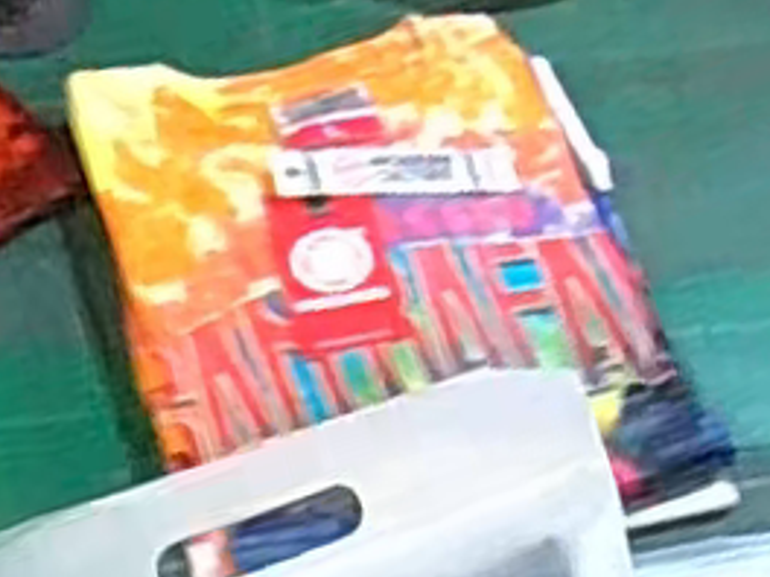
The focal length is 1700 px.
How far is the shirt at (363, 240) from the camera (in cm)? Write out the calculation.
Edge pixels: (68, 82), (736, 499)
Actual size ~ 35.7 cm
Size in the image = sqrt((736 - 68)**2 + (499 - 82)**2) = 787 px
Distance = focal length * actual size / size in the image = 1700 * 35.7 / 787 = 77.1 cm
